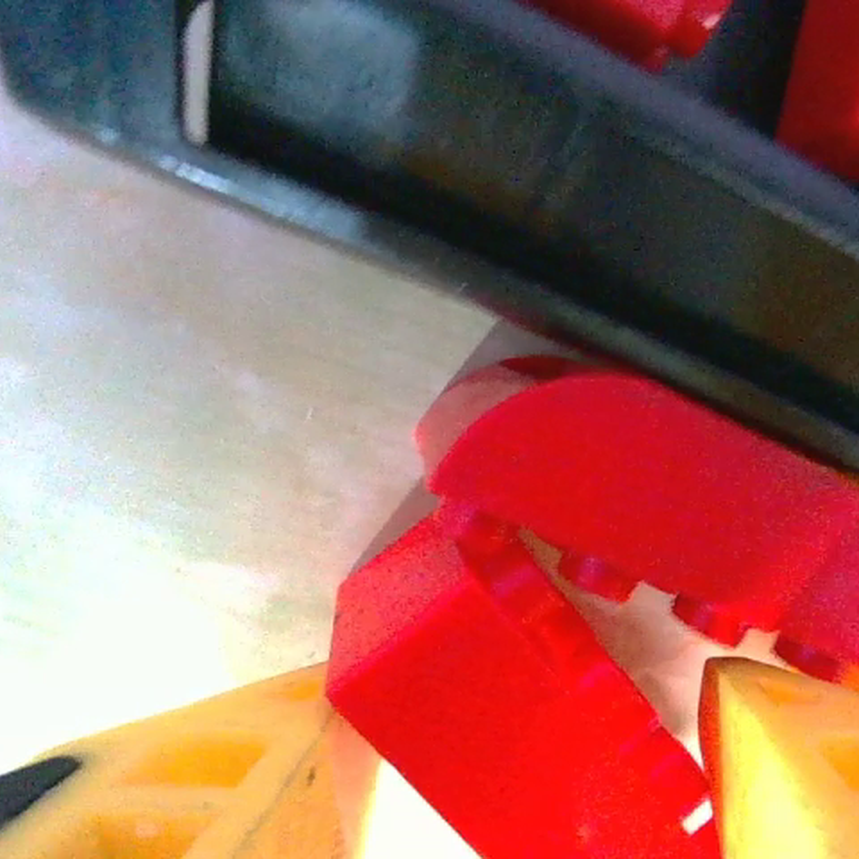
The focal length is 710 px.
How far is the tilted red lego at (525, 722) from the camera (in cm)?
8.0
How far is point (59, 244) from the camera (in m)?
0.087
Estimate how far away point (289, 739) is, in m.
0.068
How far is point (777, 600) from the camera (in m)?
0.079
